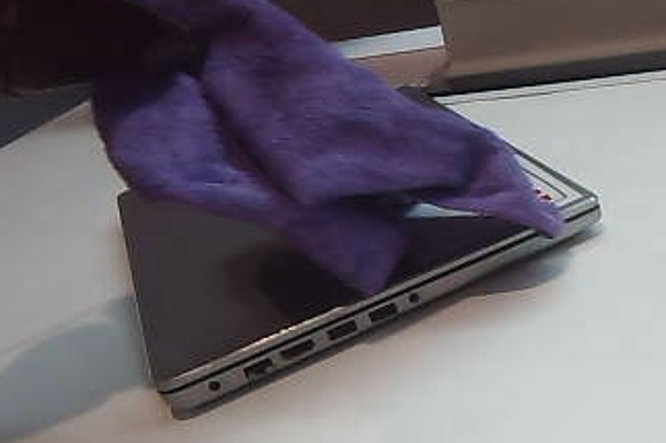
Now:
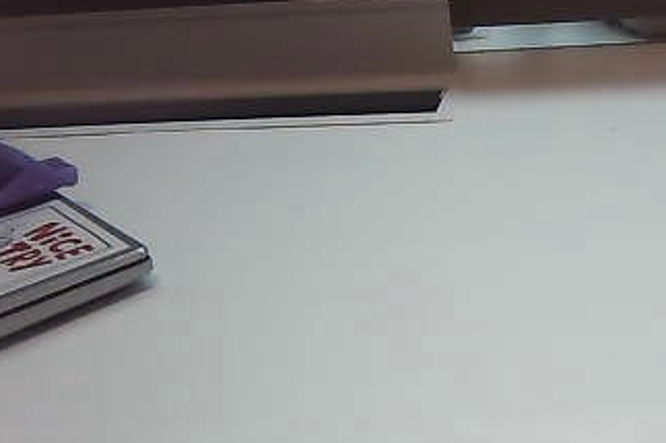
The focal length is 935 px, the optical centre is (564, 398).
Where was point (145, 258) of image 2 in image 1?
[595, 207]
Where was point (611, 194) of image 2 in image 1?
out of view
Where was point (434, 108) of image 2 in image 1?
out of view
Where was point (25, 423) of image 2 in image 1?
[498, 359]
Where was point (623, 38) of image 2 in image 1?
out of view
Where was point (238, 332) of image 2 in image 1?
out of view
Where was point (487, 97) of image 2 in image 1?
out of view
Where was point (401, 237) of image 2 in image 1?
out of view
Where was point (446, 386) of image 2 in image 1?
out of view
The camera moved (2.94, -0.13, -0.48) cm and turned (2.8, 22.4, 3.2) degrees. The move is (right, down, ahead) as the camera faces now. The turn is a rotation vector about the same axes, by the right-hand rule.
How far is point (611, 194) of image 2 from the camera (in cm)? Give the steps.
Match in image 1: out of view, so can't triangulate
Depth ≈ 51.2 cm
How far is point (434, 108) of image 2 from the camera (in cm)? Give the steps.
Match in image 1: out of view, so can't triangulate
Depth ≈ 65.0 cm
